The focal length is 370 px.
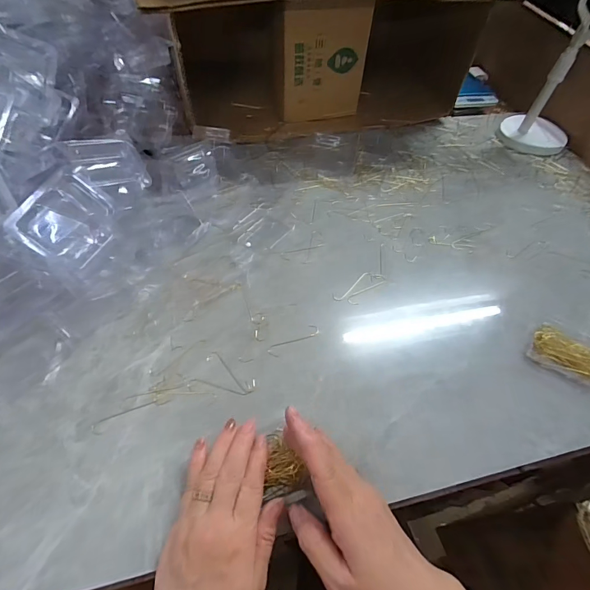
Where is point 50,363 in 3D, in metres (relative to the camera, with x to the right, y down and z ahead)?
(-0.255, 0.070, 0.393)

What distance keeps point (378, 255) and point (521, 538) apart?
1.406ft

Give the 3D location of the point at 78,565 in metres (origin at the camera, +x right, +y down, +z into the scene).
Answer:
(-0.169, 0.211, 0.303)

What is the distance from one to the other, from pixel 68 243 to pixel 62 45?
0.27m

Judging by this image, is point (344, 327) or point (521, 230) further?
point (521, 230)

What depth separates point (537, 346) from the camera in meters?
0.42

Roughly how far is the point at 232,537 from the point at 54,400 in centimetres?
22.5

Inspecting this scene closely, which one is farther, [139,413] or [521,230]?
[521,230]

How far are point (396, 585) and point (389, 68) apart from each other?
2.974 ft

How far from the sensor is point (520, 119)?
69.5cm

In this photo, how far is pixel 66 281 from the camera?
435 millimetres

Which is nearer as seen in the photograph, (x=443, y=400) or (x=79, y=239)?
(x=443, y=400)

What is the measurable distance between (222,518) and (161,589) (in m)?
0.06

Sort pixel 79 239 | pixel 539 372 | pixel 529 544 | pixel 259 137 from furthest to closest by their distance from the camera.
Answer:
pixel 259 137
pixel 529 544
pixel 79 239
pixel 539 372

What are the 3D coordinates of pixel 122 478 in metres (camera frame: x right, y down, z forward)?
(-0.153, 0.162, 0.339)

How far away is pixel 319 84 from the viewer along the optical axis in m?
0.65

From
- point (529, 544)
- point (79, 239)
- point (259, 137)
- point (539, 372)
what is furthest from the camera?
point (259, 137)

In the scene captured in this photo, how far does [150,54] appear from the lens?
0.54 meters

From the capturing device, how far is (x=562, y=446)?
36.9 cm

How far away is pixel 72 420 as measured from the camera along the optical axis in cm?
36.5

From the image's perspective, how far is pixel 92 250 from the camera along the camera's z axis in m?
0.46

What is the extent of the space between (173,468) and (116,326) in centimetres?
17.3

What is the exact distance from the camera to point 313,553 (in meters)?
0.28
